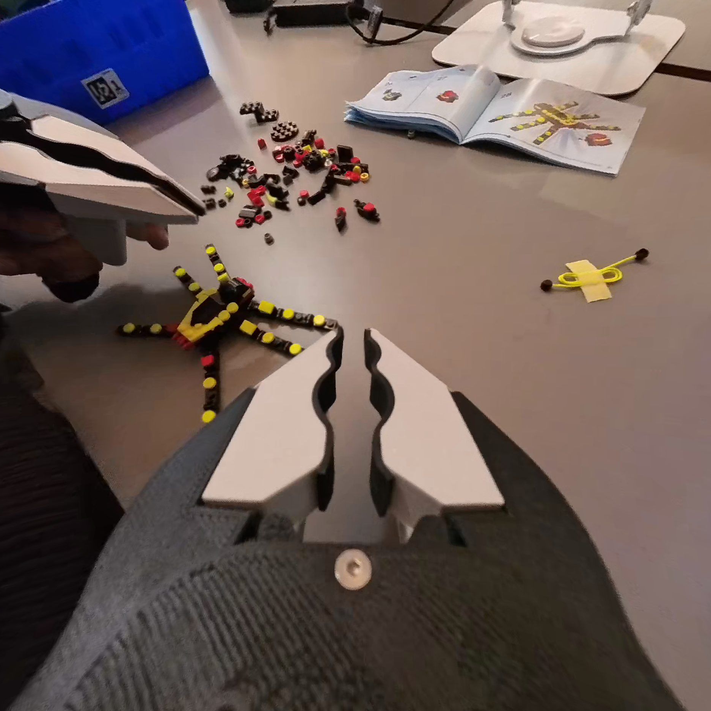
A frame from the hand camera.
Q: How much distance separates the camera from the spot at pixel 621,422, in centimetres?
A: 17.0 centimetres
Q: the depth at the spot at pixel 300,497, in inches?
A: 2.7 inches
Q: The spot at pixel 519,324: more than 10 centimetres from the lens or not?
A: yes
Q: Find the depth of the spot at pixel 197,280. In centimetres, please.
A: 26.0 centimetres
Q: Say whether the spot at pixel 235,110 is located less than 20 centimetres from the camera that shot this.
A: no
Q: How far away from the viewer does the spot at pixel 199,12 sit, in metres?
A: 0.554 metres
